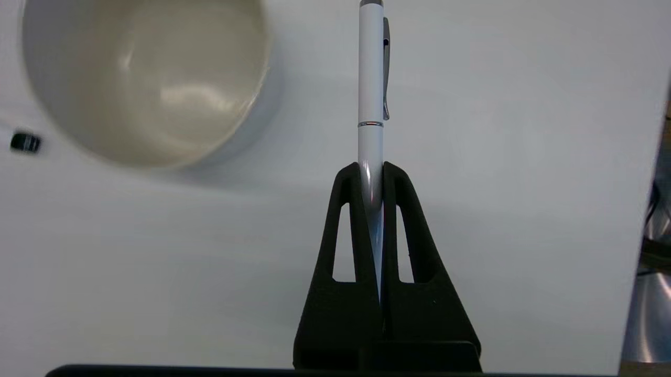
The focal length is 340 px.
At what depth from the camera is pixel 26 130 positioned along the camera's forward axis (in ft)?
0.705

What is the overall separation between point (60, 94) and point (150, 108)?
0.156ft

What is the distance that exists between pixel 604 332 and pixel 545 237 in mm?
71

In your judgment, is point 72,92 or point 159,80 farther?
point 159,80

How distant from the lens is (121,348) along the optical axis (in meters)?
0.216

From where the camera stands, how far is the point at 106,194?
0.216 metres

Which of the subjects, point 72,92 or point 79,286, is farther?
point 79,286

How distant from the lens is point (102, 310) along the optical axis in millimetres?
216

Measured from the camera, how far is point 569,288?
214 millimetres

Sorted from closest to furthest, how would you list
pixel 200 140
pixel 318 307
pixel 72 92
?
pixel 318 307 < pixel 72 92 < pixel 200 140

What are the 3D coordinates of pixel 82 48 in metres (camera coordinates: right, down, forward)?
(-0.134, -0.075, 0.176)

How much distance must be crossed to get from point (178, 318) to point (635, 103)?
1.058 feet

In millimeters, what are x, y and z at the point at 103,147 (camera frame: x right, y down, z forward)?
(-116, -22, 168)

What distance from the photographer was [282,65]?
0.215 metres

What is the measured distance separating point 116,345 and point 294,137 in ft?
0.578

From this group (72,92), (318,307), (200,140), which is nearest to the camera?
(318,307)

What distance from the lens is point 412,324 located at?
7.7cm

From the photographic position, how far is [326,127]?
0.707 ft

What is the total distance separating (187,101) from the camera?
0.684 feet

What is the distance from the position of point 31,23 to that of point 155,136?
0.236 ft

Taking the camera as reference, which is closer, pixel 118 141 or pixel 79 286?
pixel 118 141

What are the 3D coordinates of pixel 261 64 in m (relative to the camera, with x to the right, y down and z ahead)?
(-0.046, -0.078, 0.207)

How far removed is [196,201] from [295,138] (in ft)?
0.247
